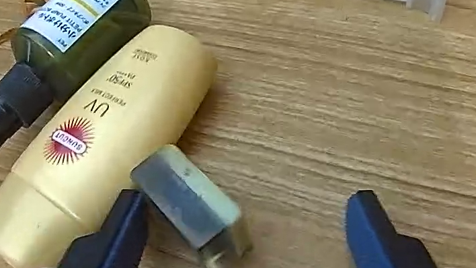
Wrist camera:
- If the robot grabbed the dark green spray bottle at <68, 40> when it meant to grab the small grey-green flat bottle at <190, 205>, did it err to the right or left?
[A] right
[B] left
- B
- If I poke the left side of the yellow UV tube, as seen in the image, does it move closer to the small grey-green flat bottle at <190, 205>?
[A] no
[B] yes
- B
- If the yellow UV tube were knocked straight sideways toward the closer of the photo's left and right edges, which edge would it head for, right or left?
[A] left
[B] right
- A
